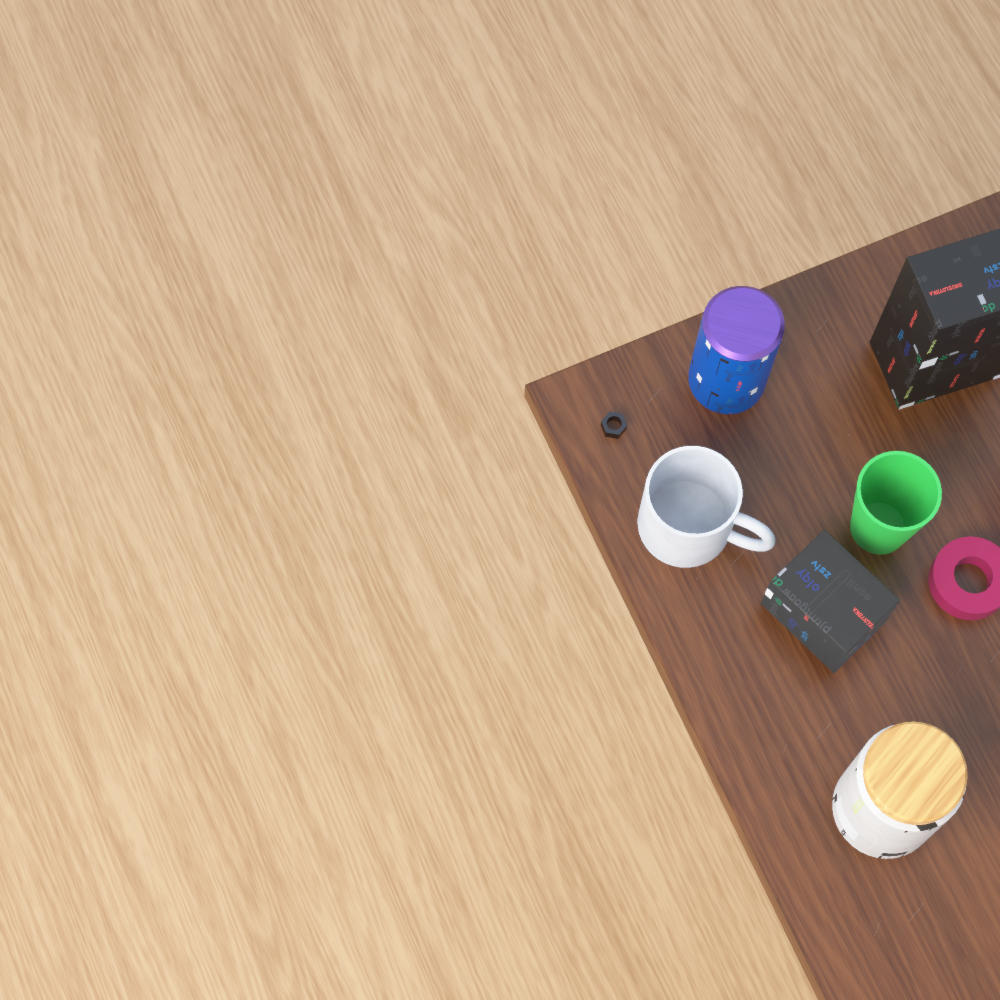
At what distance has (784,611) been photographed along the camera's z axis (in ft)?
5.735

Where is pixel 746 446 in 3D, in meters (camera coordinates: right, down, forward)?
(0.208, -0.045, 1.828)

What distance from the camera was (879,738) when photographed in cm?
160.3

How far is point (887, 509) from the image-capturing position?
1.806m

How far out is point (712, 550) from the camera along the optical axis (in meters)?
1.764

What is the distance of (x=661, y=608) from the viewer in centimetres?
177.8

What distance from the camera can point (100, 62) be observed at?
2963mm

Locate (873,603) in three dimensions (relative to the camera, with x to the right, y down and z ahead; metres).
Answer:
(0.296, 0.082, 1.717)

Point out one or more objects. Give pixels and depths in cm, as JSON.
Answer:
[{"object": "cup", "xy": [893, 501], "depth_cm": 180.0}, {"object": "box", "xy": [829, 601], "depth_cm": 171.7}]

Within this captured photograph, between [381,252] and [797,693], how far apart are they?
1282 mm

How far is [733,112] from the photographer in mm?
2954

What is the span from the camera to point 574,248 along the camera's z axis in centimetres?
288.1

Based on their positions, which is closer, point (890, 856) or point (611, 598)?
point (890, 856)

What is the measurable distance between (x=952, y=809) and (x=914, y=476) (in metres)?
0.295

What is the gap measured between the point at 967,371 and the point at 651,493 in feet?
0.927

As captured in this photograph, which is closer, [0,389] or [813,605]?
[813,605]

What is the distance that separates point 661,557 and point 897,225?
1.257 meters

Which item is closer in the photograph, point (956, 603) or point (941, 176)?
point (956, 603)
